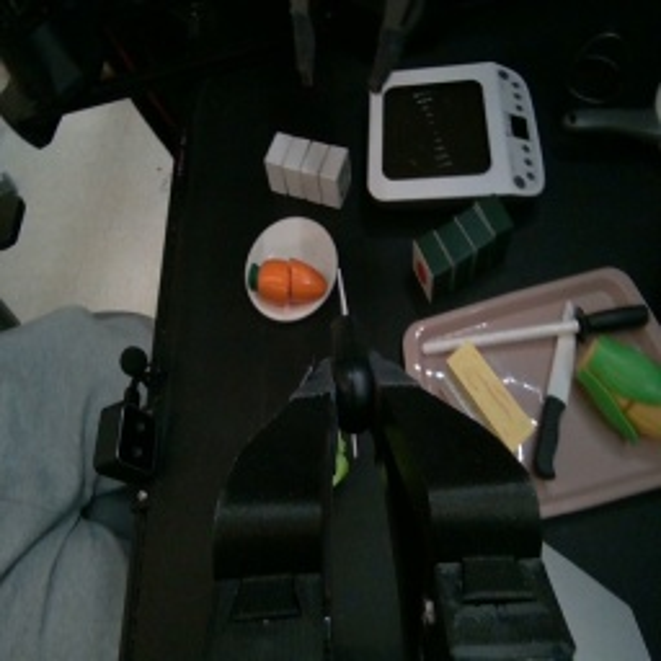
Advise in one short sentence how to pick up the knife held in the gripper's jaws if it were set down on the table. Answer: Grasp it firmly by the handle and keep the blade pointed away from people.
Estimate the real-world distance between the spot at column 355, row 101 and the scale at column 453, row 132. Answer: 14 cm
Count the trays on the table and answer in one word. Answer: One
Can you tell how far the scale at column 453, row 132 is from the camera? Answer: 43 cm
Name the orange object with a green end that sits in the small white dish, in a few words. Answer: A toy carrot
